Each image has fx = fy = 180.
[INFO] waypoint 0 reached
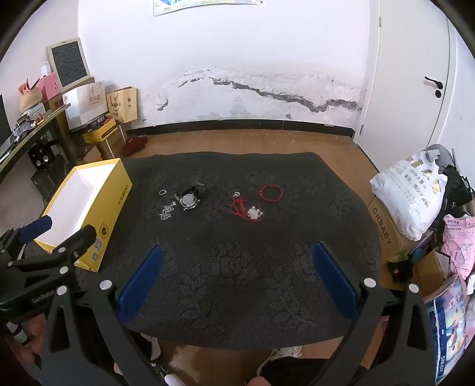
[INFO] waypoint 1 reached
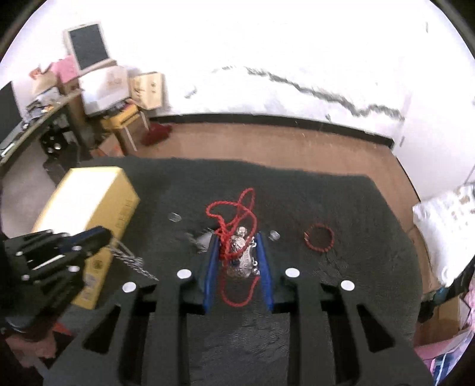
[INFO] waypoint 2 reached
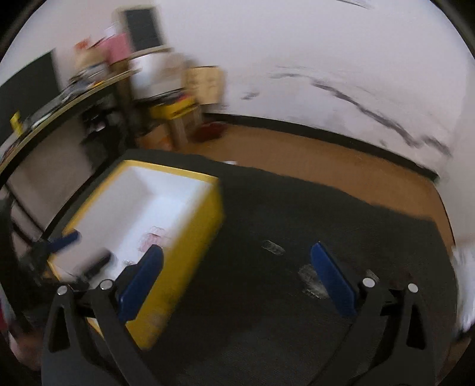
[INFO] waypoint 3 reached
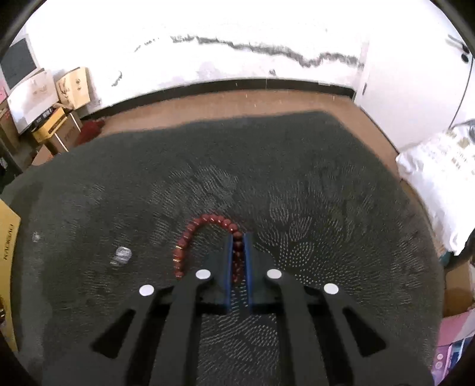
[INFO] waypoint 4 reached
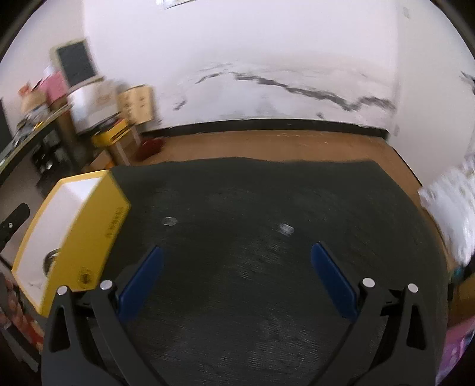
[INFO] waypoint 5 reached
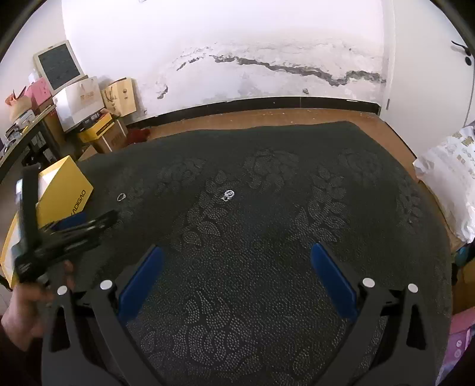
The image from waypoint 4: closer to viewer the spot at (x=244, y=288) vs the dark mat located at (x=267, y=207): The spot at (x=244, y=288).
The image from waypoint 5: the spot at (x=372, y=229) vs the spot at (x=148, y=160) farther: The spot at (x=148, y=160).
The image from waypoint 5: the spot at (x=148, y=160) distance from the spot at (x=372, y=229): 43 cm.
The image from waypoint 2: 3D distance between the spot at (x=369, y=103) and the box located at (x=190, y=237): 154 cm.
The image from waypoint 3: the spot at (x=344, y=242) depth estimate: 14 cm.
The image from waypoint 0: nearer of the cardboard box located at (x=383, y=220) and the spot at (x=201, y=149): The cardboard box located at (x=383, y=220).
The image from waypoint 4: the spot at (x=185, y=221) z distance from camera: 33 cm.
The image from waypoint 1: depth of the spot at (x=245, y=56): 112 cm.
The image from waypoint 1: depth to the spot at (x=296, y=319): 5 cm.
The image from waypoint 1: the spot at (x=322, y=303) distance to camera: 6 cm.
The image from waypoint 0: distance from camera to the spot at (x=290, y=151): 146 cm.
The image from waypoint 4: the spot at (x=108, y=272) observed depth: 25 cm.
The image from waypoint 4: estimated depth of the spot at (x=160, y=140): 151 cm.
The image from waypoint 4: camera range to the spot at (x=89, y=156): 117 cm.
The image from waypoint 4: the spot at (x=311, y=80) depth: 117 cm.
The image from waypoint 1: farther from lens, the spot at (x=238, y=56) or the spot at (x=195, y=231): The spot at (x=238, y=56).
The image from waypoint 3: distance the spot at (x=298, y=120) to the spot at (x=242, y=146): 11 cm.
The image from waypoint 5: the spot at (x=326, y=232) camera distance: 20 cm.
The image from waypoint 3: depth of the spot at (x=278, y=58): 104 cm.
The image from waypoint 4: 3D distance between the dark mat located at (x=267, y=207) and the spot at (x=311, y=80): 138 cm.
